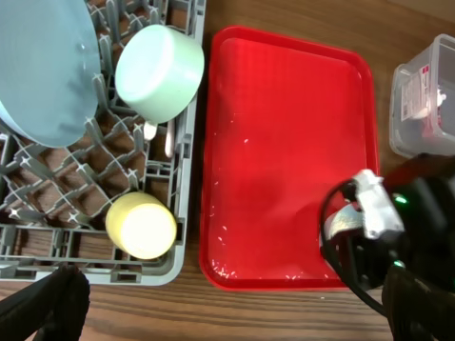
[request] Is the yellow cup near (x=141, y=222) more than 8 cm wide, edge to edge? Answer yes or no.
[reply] No.
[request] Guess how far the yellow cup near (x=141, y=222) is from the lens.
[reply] 30.9 cm.
